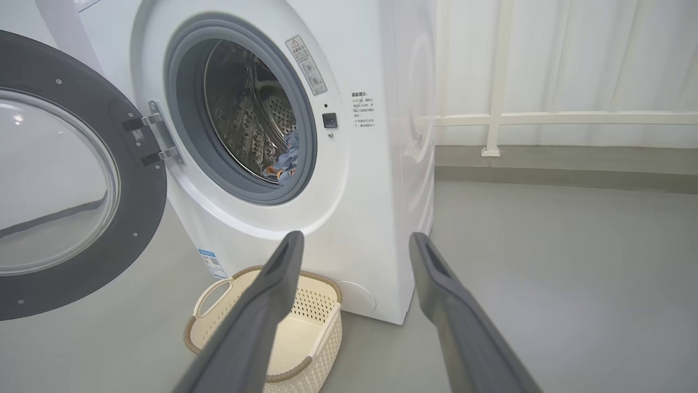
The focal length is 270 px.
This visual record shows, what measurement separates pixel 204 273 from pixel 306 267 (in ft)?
1.609

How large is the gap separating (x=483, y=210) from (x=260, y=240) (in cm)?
78.7

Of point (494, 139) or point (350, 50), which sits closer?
point (350, 50)

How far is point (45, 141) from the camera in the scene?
415 millimetres

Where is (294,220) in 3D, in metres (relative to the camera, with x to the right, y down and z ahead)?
(-0.112, 0.006, 0.569)

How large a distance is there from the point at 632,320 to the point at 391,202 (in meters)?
0.604

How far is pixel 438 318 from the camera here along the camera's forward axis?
0.081m

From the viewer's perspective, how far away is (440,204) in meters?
1.050

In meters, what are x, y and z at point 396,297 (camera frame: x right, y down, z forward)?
(0.101, 0.165, 0.552)

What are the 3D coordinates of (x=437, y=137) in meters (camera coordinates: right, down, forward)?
(0.448, -0.398, 1.325)

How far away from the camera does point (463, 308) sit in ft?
0.242

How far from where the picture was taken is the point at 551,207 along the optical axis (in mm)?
929

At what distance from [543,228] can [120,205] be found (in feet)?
3.667

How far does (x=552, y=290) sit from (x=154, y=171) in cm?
95.6

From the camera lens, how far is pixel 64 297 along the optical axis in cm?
48.8

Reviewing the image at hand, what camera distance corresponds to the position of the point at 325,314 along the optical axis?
0.637 m

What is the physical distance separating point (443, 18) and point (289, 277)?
134.3cm

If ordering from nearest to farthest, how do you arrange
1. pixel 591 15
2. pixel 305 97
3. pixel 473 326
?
pixel 473 326 → pixel 305 97 → pixel 591 15

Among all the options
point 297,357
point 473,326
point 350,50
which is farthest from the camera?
point 297,357

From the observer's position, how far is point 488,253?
0.785 m

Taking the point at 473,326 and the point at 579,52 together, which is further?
the point at 579,52

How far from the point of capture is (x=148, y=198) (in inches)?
22.34

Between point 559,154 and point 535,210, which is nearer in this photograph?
point 535,210
